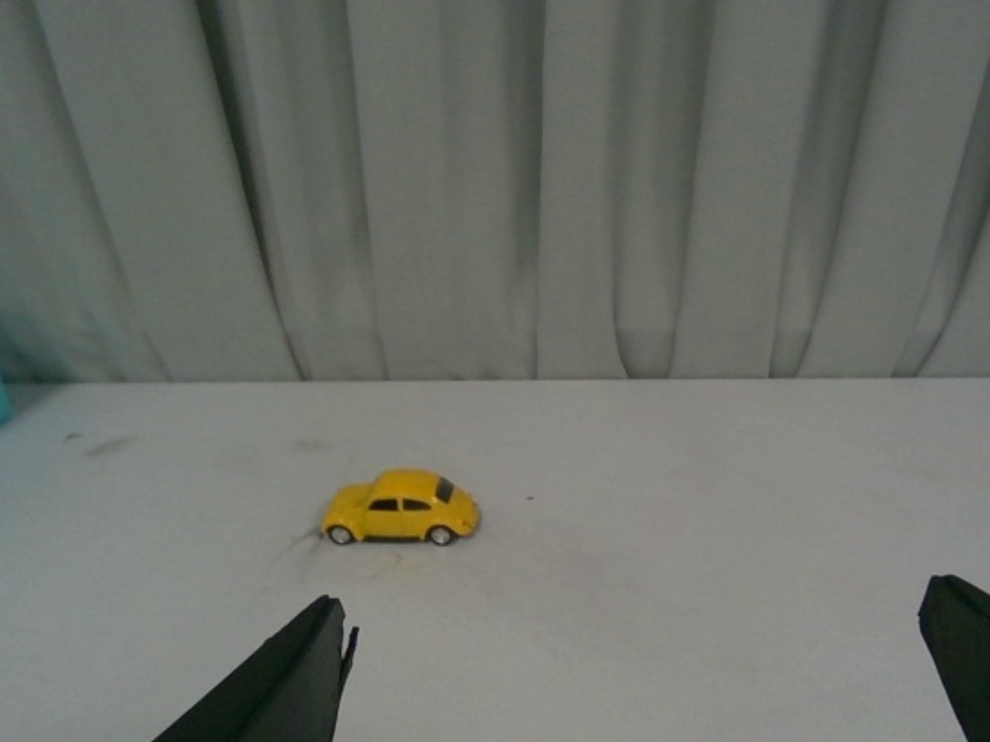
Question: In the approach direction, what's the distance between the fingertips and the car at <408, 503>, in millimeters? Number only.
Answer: 322

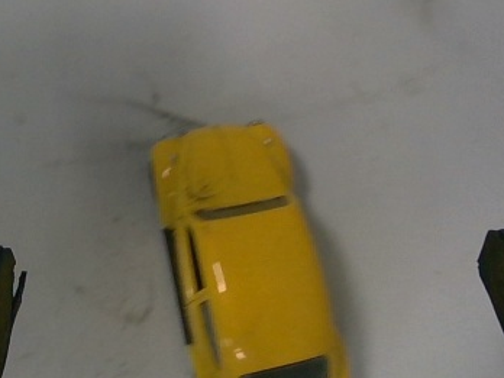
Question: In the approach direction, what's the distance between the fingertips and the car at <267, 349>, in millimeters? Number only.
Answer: 30

